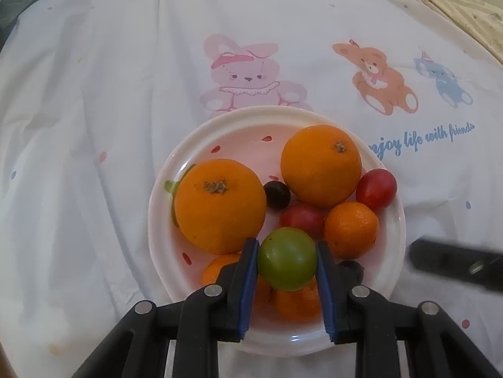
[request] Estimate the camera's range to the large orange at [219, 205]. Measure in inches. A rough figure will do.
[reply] around 5 in
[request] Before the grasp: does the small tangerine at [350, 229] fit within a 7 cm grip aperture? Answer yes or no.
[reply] yes
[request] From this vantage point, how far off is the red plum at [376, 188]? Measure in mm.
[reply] around 171 mm
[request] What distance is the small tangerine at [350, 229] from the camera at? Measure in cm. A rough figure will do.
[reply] around 15 cm
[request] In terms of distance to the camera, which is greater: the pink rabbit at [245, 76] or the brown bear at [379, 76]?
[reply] the brown bear
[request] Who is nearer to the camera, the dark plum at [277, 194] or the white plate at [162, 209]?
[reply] the white plate
